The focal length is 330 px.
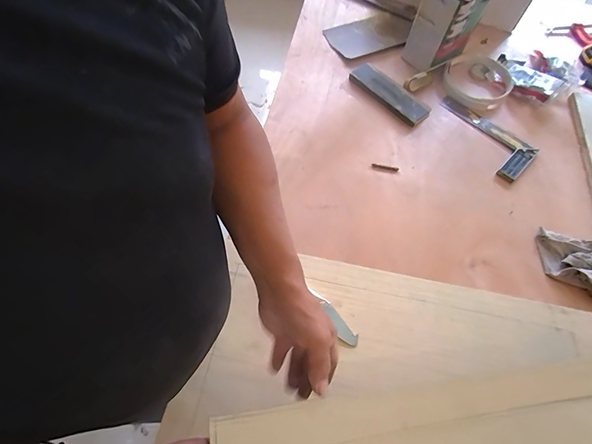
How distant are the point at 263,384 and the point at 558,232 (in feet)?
2.145

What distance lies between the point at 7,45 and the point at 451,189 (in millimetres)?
745

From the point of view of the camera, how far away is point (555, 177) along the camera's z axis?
2.516 ft

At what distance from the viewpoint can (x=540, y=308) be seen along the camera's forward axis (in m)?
0.589

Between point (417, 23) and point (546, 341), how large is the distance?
78.2 centimetres

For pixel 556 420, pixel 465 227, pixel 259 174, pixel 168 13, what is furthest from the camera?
pixel 465 227

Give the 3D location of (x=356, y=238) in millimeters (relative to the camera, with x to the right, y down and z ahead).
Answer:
(124, 36, 685)

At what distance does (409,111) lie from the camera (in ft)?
2.695

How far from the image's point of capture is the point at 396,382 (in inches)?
20.04

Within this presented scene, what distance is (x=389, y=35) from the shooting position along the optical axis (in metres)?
0.990

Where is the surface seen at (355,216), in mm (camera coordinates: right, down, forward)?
(124, -11, 703)

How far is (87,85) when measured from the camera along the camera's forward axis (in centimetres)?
16.8

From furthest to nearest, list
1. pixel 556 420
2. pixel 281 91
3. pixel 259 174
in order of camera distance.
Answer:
pixel 281 91 → pixel 556 420 → pixel 259 174

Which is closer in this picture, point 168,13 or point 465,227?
point 168,13

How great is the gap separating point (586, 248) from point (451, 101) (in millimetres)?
470

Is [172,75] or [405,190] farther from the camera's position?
[405,190]

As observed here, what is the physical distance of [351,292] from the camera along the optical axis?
0.590 metres

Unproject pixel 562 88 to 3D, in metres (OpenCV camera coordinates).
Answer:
(0.667, -0.333, 0.847)

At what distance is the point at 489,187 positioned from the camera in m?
0.748

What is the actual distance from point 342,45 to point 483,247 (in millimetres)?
656

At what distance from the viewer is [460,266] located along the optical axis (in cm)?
65.3

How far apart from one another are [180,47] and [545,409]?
0.619 m

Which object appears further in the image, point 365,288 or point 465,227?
point 465,227
